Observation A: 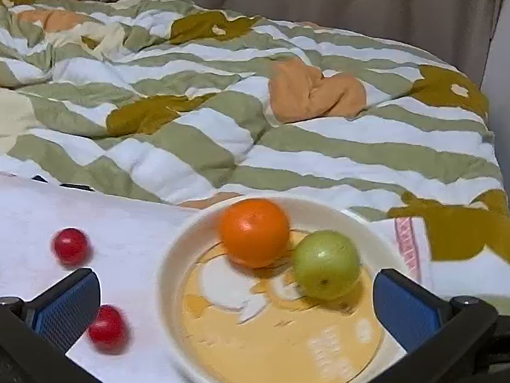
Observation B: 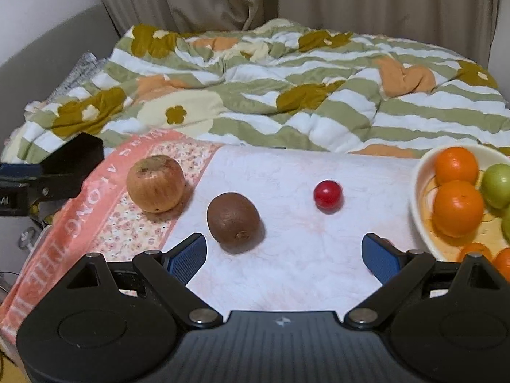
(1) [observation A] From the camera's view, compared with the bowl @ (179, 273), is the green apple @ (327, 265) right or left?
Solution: right
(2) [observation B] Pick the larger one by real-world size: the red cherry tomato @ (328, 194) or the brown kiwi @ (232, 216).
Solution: brown kiwi
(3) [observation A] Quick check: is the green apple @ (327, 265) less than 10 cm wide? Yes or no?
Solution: Yes.
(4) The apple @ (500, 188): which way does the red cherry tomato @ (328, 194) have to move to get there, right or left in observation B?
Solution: right
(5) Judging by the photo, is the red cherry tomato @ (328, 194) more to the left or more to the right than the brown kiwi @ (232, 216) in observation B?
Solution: right
